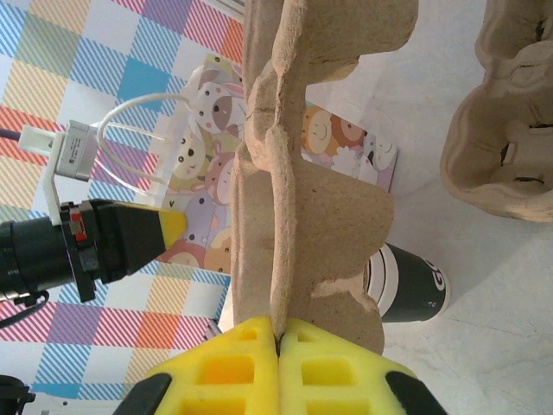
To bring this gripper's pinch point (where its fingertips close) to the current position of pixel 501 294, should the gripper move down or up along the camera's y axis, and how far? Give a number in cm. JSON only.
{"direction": "down", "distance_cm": 4.2}

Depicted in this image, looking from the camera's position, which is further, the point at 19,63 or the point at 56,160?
the point at 19,63

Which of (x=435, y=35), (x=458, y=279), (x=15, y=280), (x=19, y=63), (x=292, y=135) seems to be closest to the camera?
(x=292, y=135)

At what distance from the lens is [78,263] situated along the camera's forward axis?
0.795 ft

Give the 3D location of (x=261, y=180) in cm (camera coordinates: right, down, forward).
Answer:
(-0.4, -1.0, 12.4)

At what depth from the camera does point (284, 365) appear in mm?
66

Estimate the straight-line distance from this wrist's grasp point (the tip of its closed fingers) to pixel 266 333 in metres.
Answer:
0.01

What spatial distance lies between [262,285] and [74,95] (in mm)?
703

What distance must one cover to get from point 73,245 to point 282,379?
0.23m

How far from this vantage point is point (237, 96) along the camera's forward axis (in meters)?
0.35

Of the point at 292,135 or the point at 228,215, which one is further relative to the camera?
the point at 228,215

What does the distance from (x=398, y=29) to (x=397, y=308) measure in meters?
0.25

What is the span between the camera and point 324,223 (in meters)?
0.10

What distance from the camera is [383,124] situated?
487 millimetres

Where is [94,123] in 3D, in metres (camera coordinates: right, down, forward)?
(-0.358, -0.172, 0.679)

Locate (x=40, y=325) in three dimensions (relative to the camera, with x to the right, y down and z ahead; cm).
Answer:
(-47.3, 23.8, 68.5)

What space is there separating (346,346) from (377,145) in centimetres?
40.5

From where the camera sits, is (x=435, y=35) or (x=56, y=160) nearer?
(x=56, y=160)

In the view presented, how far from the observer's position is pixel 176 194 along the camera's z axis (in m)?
0.32

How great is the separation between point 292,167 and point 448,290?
0.32 m

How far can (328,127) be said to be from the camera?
0.40m

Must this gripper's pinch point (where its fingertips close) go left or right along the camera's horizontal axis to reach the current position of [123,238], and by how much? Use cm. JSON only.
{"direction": "left", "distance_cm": 12.0}

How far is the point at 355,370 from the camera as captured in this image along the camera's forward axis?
6.5cm

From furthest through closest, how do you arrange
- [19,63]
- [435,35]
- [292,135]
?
1. [19,63]
2. [435,35]
3. [292,135]

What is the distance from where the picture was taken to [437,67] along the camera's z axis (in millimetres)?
427

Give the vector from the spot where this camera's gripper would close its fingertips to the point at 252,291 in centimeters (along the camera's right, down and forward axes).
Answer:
(-0.9, -0.4, 3.3)

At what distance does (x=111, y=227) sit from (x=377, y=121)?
0.39 m
